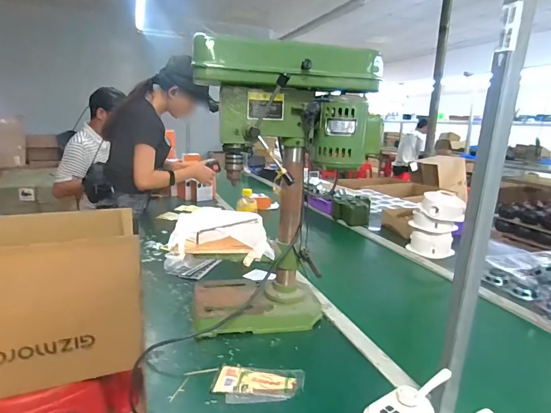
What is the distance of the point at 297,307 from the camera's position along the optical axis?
801 millimetres

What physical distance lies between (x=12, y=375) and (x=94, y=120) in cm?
133.5

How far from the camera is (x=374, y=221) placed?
179.3cm

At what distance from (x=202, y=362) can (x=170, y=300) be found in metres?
0.252

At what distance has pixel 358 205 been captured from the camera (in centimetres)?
159.3

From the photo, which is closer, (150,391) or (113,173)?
(150,391)

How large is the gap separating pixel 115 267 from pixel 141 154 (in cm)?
48.7

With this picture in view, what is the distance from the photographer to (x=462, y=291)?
0.499 meters

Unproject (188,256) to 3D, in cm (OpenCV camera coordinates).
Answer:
(-17.4, 10.0, 72.7)

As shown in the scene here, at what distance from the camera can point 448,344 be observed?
0.522 meters

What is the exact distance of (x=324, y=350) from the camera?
71.7 centimetres

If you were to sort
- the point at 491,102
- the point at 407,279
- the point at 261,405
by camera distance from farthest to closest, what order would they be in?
1. the point at 407,279
2. the point at 261,405
3. the point at 491,102

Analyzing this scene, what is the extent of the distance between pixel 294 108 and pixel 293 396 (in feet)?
1.713

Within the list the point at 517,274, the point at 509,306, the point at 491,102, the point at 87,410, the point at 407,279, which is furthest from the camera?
the point at 407,279

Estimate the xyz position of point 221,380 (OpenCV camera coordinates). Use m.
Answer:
(-0.091, 0.292, 0.612)

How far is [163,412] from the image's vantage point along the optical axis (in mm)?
546

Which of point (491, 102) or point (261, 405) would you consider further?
point (261, 405)

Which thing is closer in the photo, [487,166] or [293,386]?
[487,166]

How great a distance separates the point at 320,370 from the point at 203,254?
12.08 inches

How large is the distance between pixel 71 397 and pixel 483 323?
123.3 cm

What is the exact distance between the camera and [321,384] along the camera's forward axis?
0.608m

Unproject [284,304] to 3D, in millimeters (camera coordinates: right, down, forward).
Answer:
(20, 219, 814)

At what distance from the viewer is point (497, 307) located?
3.048ft
